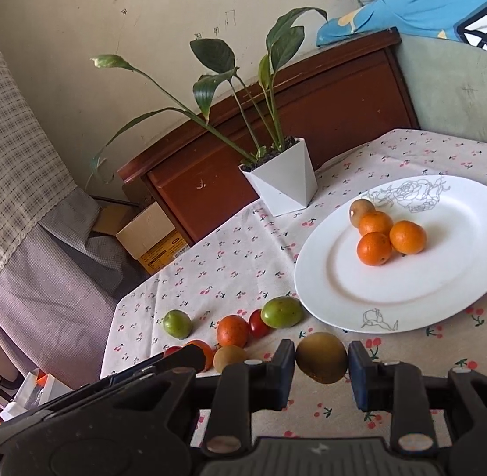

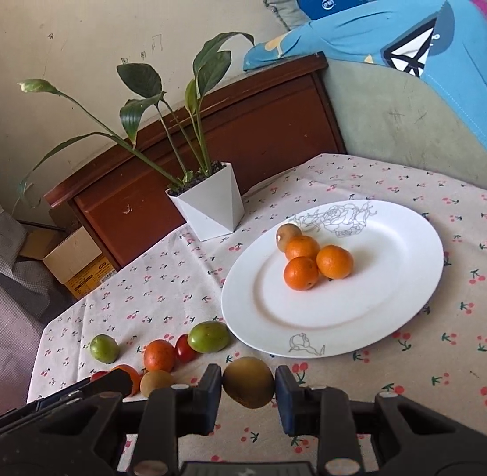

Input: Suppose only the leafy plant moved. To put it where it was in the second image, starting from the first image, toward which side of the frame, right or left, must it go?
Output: left
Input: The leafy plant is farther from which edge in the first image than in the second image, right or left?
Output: left
